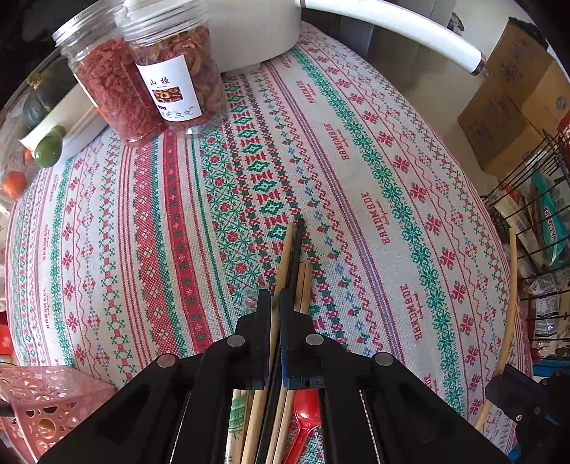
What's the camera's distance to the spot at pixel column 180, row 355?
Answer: Along the camera's viewing axis, the spot at pixel column 180, row 355 is 5 in out.
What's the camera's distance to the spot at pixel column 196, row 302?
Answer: Along the camera's viewing axis, the spot at pixel column 196, row 302 is 5 in out.
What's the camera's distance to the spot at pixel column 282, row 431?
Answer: Along the camera's viewing axis, the spot at pixel column 282, row 431 is 4 in out.
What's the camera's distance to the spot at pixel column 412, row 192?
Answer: Along the camera's viewing axis, the spot at pixel column 412, row 192 is 6 in out.
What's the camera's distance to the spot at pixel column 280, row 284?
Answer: Along the camera's viewing axis, the spot at pixel column 280, row 284 is 5 in out.
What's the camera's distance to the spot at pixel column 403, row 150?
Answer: Along the camera's viewing axis, the spot at pixel column 403, row 150 is 7 in out.
